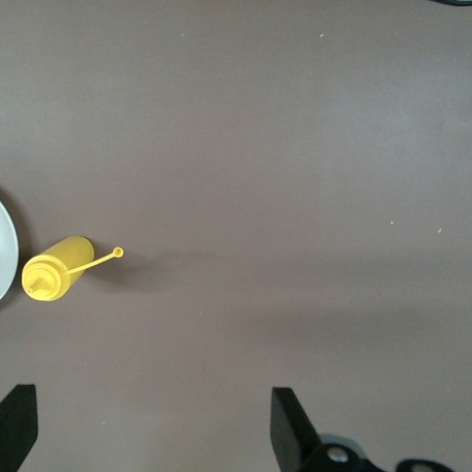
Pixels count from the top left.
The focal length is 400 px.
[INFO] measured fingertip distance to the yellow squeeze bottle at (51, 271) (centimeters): 25.9
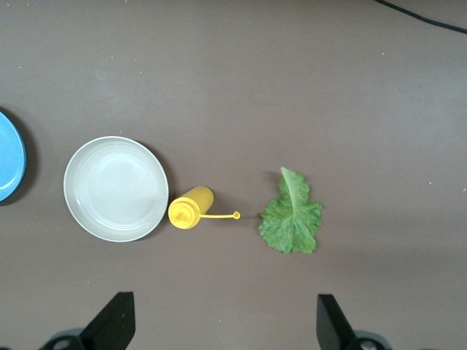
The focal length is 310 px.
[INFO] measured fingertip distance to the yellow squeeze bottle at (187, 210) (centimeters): 29.3
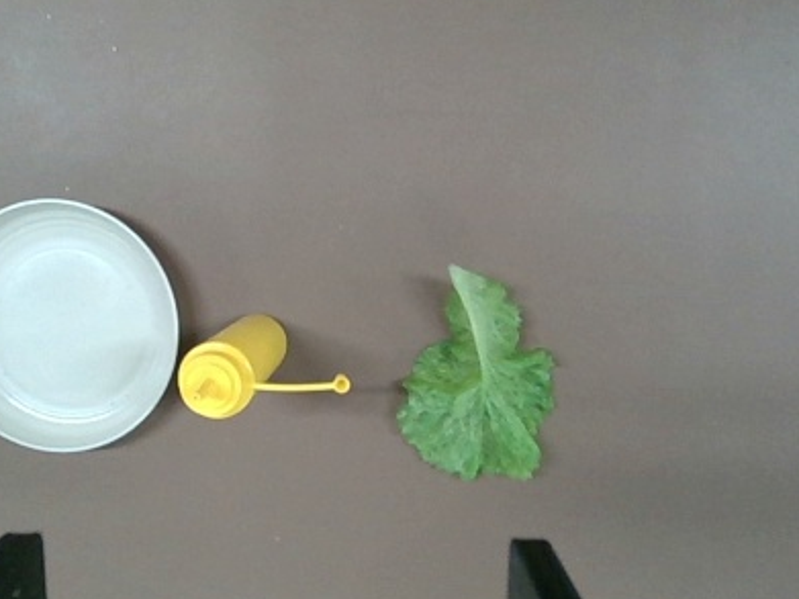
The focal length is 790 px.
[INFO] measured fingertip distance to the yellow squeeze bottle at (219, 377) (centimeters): 31.5
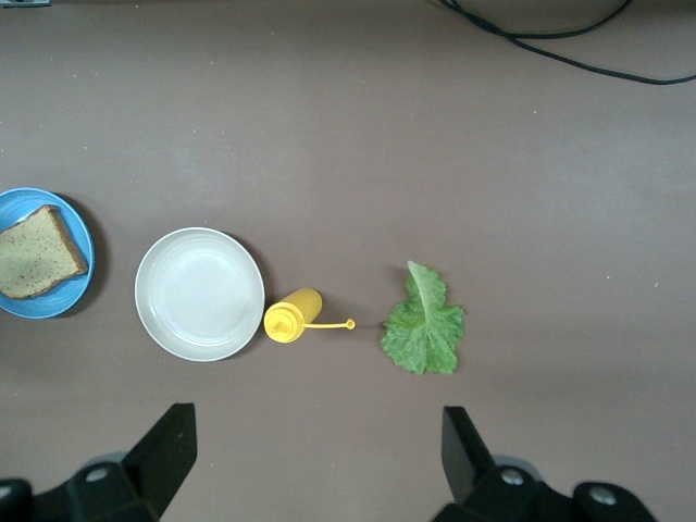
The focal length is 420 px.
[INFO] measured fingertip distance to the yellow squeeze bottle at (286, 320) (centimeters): 31.6
